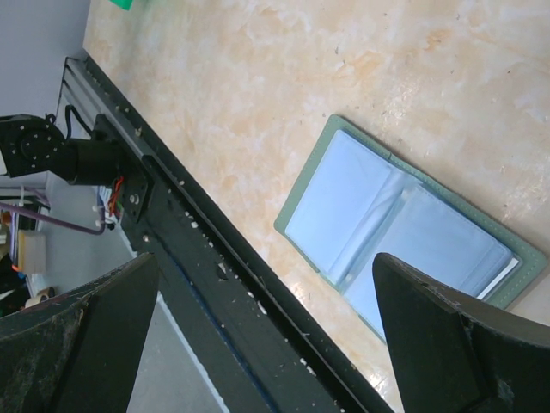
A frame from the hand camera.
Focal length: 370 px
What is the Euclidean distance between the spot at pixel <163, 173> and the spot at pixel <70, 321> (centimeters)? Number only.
39.3
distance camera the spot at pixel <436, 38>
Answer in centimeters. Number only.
21.9
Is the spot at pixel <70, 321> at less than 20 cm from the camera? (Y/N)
Y
